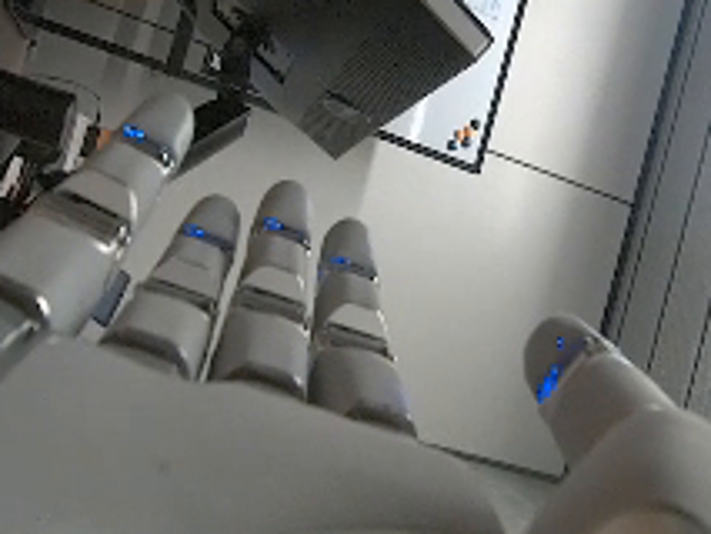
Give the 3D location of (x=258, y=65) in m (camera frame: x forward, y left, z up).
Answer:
(0.946, 0.121, 0.242)

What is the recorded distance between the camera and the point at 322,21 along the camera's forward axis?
2.451ft

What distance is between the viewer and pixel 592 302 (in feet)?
8.052

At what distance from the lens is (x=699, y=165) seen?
2.159 metres

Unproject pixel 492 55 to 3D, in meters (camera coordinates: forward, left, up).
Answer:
(2.048, -0.396, 0.562)

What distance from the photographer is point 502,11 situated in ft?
6.693

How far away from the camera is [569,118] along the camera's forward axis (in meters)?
2.388

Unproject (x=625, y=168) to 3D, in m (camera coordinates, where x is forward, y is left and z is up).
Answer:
(2.436, -0.927, 0.313)

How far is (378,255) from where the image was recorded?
2313mm

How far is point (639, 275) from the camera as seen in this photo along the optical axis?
2.331m

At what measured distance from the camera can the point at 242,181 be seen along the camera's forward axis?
2207 mm

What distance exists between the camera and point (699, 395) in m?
1.944

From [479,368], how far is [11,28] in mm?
1749
